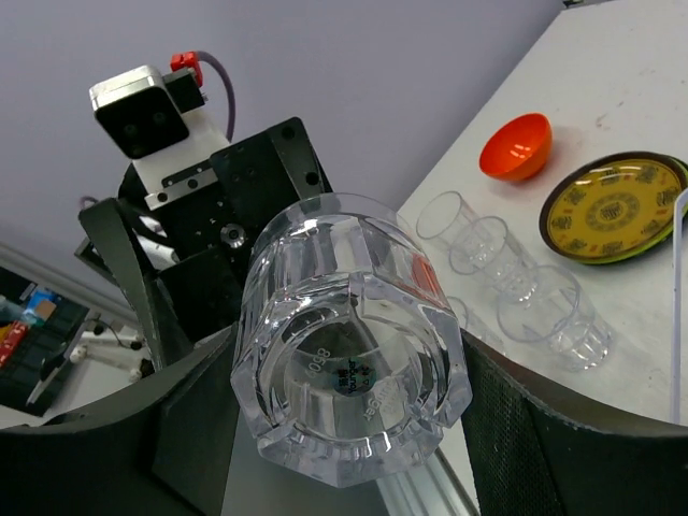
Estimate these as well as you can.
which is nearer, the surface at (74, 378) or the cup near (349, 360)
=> The cup near (349, 360) is closer to the camera.
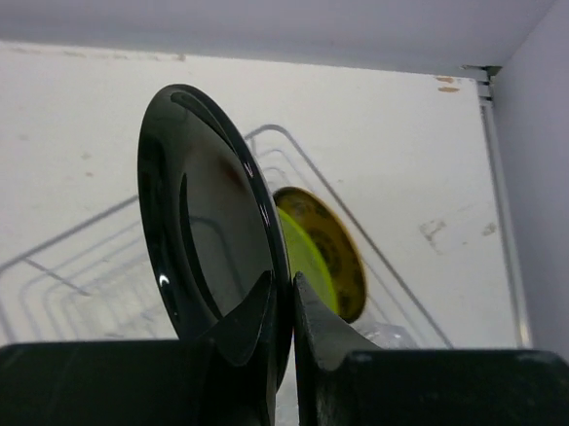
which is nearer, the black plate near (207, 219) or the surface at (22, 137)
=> The black plate near (207, 219) is closer to the camera.
